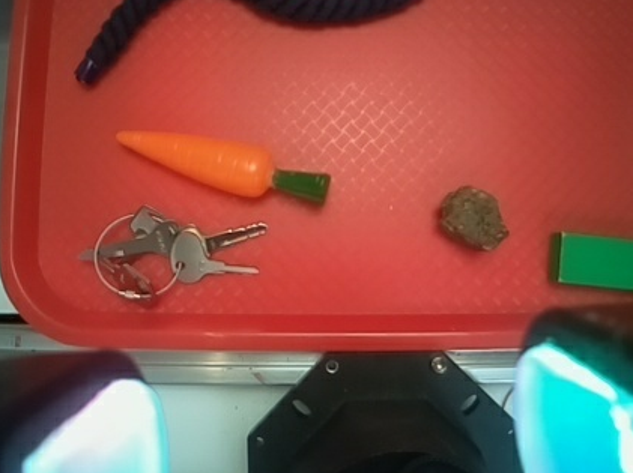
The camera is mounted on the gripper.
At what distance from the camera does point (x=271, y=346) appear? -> 0.294 m.
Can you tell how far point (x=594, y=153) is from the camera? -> 0.300 m.
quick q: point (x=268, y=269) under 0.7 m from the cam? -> Yes.
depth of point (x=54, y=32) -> 0.313 m.
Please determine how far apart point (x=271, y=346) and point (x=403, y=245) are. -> 0.099 m.
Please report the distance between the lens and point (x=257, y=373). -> 0.306 m.
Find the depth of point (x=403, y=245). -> 0.302 m.
